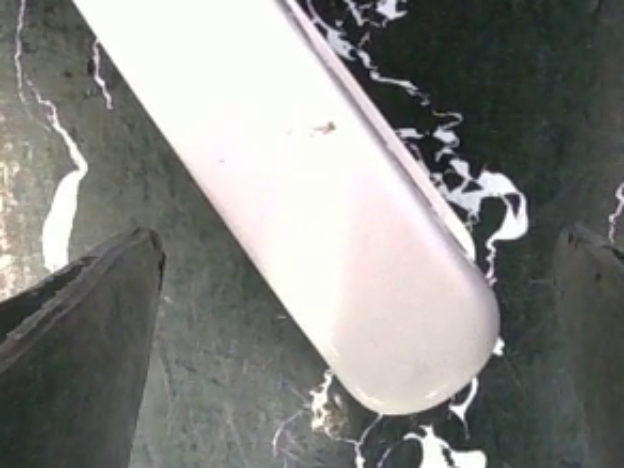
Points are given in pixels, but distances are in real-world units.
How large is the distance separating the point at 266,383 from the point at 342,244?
7.5 cm

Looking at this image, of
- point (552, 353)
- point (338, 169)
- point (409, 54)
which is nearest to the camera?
point (338, 169)

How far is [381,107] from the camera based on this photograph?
7.10 inches

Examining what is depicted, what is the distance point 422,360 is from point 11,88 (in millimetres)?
107

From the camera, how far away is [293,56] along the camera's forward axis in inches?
5.29

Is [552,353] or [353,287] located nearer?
[353,287]

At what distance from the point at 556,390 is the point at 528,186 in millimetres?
51

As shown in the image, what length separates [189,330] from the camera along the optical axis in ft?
0.65

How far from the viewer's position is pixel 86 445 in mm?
116

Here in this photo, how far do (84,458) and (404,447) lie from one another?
10.6 centimetres

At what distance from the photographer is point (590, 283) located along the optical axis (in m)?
0.13

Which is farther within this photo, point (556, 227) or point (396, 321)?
point (556, 227)

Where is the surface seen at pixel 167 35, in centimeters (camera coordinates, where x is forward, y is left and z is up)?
(13.7, 2.4, 3.3)

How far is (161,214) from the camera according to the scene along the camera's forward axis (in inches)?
7.45

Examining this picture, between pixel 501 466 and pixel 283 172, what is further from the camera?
pixel 501 466

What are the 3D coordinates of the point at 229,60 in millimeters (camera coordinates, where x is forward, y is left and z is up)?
(136, 13, 28)

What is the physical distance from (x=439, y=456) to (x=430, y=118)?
8.3cm

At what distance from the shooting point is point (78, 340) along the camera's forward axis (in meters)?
0.11

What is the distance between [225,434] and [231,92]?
99 millimetres

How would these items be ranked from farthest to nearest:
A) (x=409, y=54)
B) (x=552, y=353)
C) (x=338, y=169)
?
(x=552, y=353)
(x=409, y=54)
(x=338, y=169)

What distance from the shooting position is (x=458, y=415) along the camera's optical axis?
203 millimetres

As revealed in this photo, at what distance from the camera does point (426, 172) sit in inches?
7.22

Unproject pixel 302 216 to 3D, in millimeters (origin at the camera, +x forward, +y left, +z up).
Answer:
(136, 1, 3)
